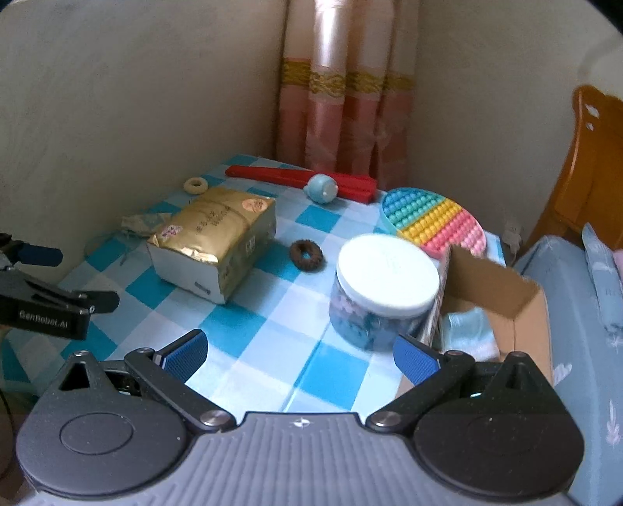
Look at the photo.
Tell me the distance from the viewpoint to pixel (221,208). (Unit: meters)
The camera is 0.314 meters from pixel (221,208).
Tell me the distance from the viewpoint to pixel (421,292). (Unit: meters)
The camera is 0.232 meters from pixel (421,292).
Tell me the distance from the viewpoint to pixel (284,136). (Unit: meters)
The camera is 0.663 meters from pixel (284,136).
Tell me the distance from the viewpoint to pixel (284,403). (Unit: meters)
The camera is 0.220 meters from pixel (284,403).
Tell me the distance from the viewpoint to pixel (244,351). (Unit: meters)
The camera is 0.253 meters from pixel (244,351).
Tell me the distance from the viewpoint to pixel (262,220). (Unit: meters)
The camera is 0.321 meters from pixel (262,220).
